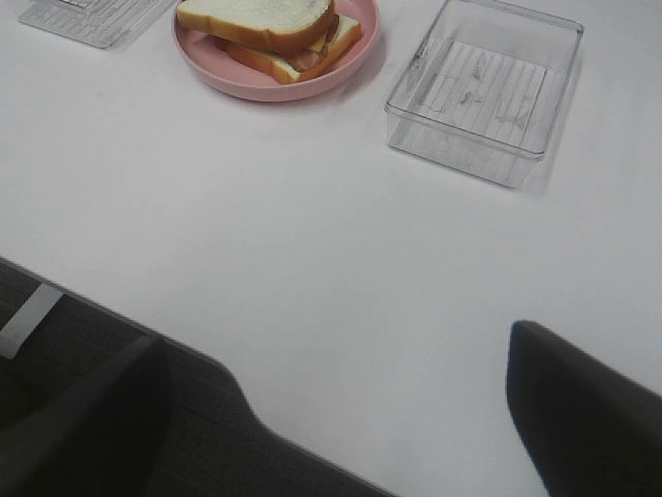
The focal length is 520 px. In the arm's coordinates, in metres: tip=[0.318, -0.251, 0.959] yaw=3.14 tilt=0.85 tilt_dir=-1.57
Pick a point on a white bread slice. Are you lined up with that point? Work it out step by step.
White bread slice: pixel (281, 26)
Where the gripper would land, going straight down: (320, 452)
Gap right in the image ≈ -0.038 m
Gap up in the image ≈ 0.353 m
Image right, in the arm's axes = (cos(yaw), sin(yaw)) = (cos(3.14), sin(3.14)) = (-1.000, 0.002)
Image up, in the arm's axes = (-sin(yaw), cos(yaw)) = (-0.002, -1.000)
Move = gap right · image right + gap up · image up = -0.038 · (-1.000, 0.002) + 0.353 · (-0.002, -1.000) = (0.037, -0.353) m
Goal = tip + move = (0.318, -0.251) + (0.037, -0.353) = (0.355, -0.604) m
Distance to move = √(0.037² + (-0.353)²) = 0.355 m
Lined up (within 0.02 m)? 0.355 ≥ 0.02, so no
